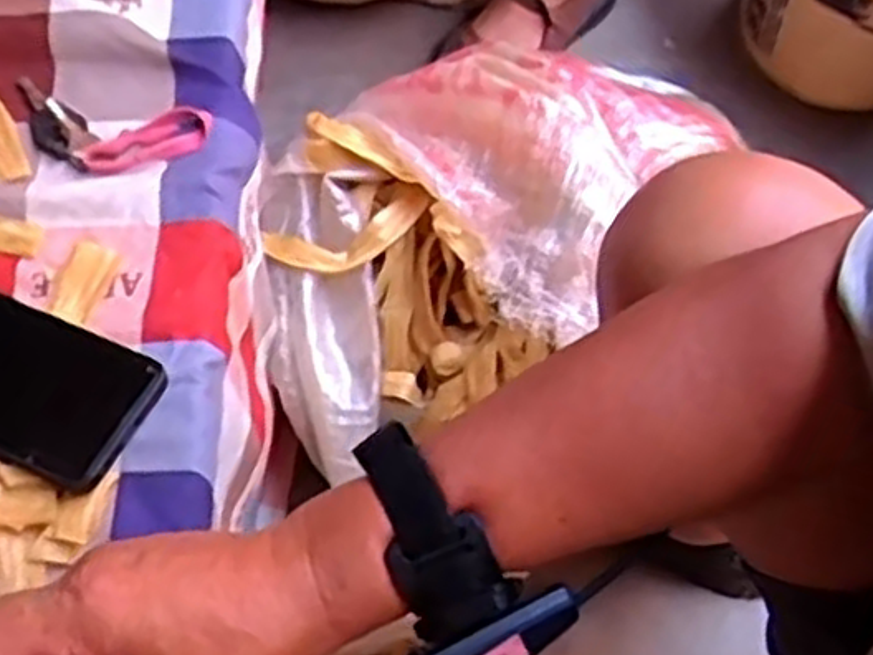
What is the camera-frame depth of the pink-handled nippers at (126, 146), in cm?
61.3
